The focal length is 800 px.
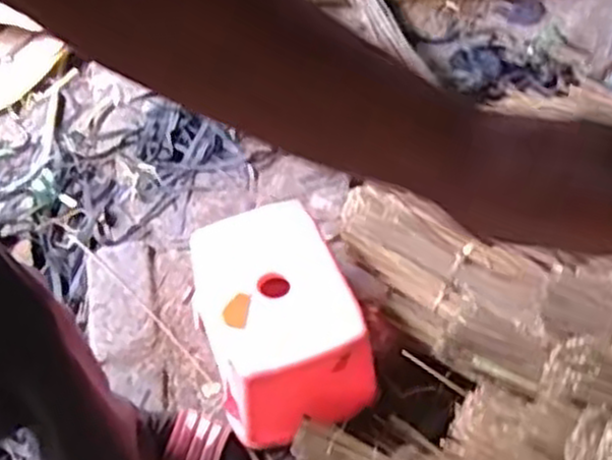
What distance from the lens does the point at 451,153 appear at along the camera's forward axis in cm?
33.1

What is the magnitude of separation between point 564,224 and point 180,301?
0.936 m

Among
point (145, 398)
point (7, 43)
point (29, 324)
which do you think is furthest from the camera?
point (7, 43)

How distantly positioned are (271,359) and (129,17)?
635 mm

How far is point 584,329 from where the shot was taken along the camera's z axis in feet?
2.675

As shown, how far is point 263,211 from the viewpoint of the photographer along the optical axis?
111.3 cm

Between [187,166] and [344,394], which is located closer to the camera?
[344,394]

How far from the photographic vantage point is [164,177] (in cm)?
137.5

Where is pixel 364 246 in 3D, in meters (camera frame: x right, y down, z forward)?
(0.082, 0.024, 1.127)

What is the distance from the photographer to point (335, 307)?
3.320ft

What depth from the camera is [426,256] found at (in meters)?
1.090

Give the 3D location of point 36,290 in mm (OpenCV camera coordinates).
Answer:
(-225, 50, 668)

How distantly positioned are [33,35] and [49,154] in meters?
0.333

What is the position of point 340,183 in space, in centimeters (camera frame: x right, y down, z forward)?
(5.4, -7.4, 128.6)

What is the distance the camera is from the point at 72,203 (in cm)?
137.1

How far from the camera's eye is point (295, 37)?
352mm

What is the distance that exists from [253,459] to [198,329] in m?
0.218

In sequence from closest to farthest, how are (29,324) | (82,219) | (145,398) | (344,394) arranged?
1. (29,324)
2. (344,394)
3. (145,398)
4. (82,219)

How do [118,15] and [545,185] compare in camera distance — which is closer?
[545,185]

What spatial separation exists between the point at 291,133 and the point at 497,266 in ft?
2.446

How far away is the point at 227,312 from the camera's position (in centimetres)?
101.3

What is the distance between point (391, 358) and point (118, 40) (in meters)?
0.746

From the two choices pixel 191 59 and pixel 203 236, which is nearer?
pixel 191 59
